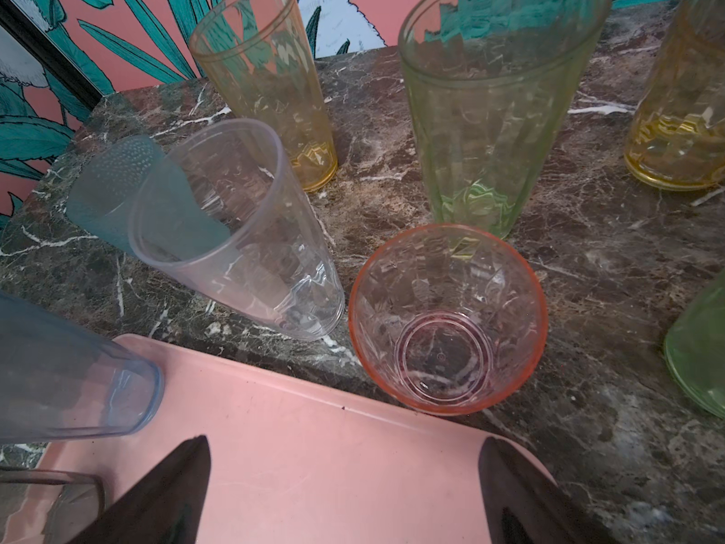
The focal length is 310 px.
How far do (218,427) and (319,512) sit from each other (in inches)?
3.85

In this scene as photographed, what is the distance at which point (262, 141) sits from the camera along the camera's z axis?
6.15 inches

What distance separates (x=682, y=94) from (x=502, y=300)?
0.153m

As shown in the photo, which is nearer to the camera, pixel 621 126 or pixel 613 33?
pixel 621 126

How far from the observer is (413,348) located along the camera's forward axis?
22.2 cm

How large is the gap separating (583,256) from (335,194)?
0.211 metres

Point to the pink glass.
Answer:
[444,320]

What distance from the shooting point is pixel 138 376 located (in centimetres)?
23.1

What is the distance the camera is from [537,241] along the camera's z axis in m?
0.238

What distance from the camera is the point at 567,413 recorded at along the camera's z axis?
0.187m

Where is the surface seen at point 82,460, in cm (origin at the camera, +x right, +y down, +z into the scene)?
(-24.0, 15.1, 24.0)

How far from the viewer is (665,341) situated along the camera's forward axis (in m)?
0.188

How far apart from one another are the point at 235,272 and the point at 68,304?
1.179ft

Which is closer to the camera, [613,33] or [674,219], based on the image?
[674,219]

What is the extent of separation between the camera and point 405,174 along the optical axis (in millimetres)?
300

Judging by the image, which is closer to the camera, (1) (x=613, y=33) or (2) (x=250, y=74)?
(2) (x=250, y=74)

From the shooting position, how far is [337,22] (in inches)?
15.98

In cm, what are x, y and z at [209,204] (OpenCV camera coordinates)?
(-9.3, -3.8, 17.9)
